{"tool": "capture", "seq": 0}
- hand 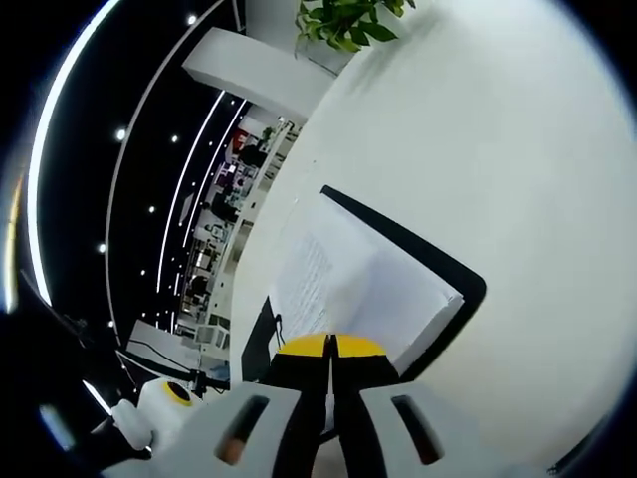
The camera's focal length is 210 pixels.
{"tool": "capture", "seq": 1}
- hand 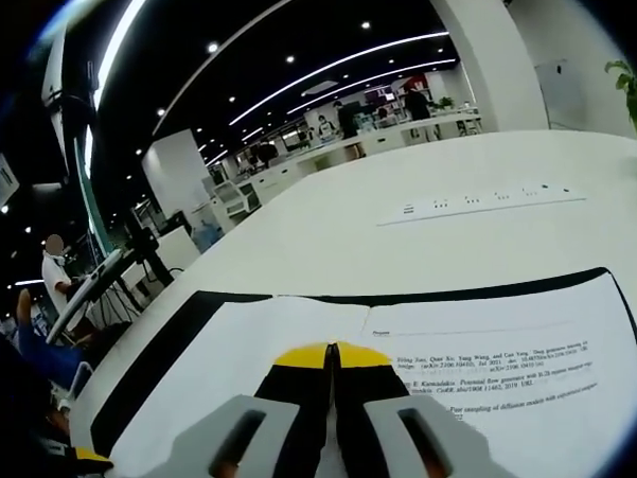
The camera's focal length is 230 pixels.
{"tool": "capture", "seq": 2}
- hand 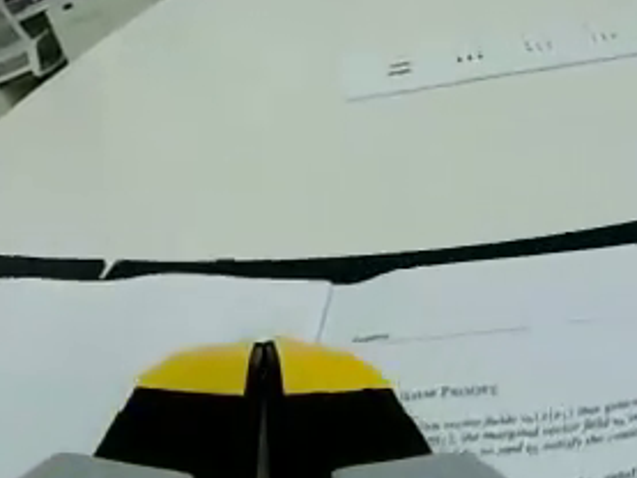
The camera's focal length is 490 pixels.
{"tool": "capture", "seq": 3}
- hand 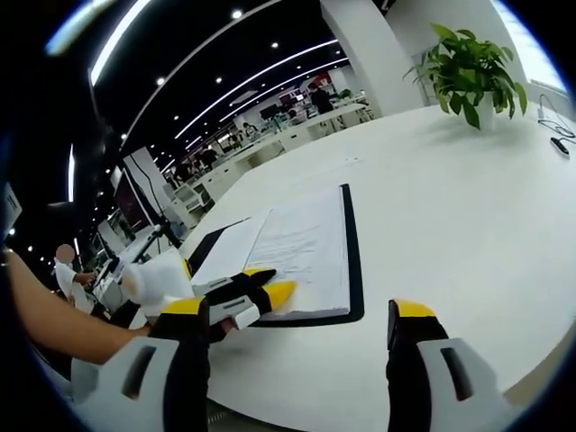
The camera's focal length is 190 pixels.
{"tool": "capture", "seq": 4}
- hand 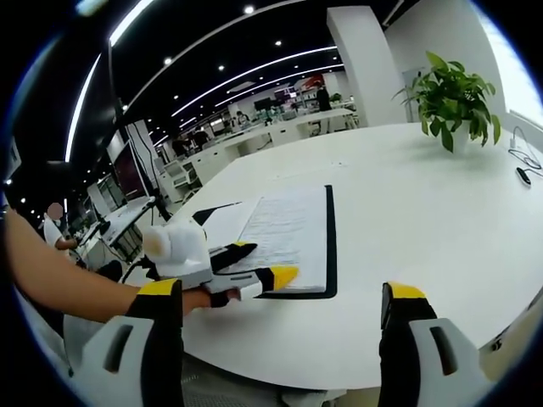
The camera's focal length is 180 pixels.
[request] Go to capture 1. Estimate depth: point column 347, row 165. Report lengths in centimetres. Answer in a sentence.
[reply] From the lens, point column 347, row 165 is about 75.9 centimeters away.
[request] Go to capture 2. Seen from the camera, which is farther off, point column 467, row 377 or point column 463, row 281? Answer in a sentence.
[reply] Between point column 467, row 377 and point column 463, row 281, the one lying at greater depth is point column 463, row 281.
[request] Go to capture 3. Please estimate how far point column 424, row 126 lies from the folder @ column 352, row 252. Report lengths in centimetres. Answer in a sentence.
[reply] The actual distance between point column 424, row 126 and the folder @ column 352, row 252 is close to 62.5 centimeters.
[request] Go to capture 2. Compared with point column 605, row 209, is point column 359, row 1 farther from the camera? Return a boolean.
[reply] true
